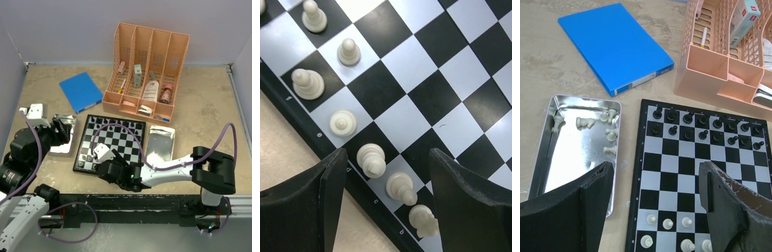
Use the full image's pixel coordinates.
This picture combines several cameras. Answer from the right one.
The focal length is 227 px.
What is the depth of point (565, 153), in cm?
37.7
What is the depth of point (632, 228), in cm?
34.5
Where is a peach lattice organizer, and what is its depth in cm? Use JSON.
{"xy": [760, 58], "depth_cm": 49.0}
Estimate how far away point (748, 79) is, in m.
0.491
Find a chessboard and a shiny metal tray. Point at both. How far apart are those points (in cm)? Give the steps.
Chessboard: pixel (692, 176), depth: about 40.4 cm
Shiny metal tray: pixel (571, 158), depth: about 37.7 cm
Difference across the image: about 20.8 cm
Depth difference = 40.4 - 37.7 = 2.7 cm
Total distance = sqrt(difference across the image^2 + depth difference^2) = sqrt(20.8^2 + 2.7^2) = 21.0 cm
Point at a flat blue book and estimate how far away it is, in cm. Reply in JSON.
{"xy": [616, 45], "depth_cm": 48.6}
